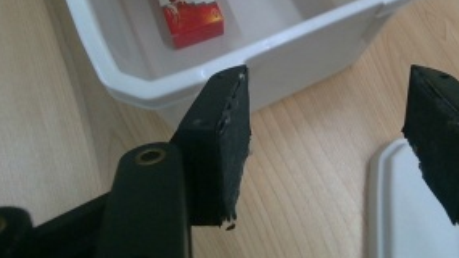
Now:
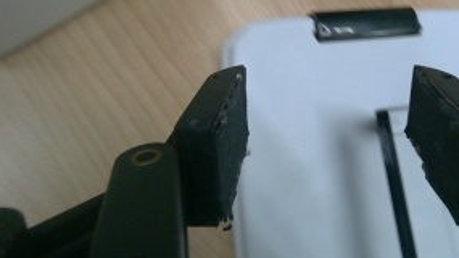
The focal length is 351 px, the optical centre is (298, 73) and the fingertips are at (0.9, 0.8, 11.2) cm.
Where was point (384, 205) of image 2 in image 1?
out of view
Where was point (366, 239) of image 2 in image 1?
out of view
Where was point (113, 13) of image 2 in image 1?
[287, 110]
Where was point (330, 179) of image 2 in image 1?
out of view
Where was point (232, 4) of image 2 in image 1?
[379, 115]
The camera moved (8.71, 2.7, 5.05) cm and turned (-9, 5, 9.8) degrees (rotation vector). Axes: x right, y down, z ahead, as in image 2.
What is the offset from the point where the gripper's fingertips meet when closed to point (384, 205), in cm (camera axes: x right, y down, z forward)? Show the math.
Same point in image 1: out of view, so can't triangulate
Estimated depth ≈ 19.2 cm
Right of the camera = (x − centre x) × depth / focal length = (384 − 298) × 19.2 / 351 = 4.7 cm
Down from the camera = (y − centre y) × depth / focal length = (205 − 73) × 19.2 / 351 = 7.2 cm
From the fingertips = (right, down, depth) − fingertips = (4.7, 7.2, 19.2) − (0.9, 0.8, 11.2) = (3.8, 6.4, 8.0) cm
Between the fingers? no
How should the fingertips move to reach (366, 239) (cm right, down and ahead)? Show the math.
Same point in image 1: out of view, so can't triangulate
Estimated depth ≈ 18.5 cm
Right of the camera = (x − centre x) × depth / focal length = (366 − 298) × 18.5 / 351 = 3.6 cm
Down from the camera = (y − centre y) × depth / focal length = (239 − 73) × 18.5 / 351 = 8.7 cm
From the fingertips = (right, down, depth) − fingertips = (3.6, 8.7, 18.5) − (0.9, 0.8, 11.2) = (2.7, 7.9, 7.3) cm
Between the fingers? no
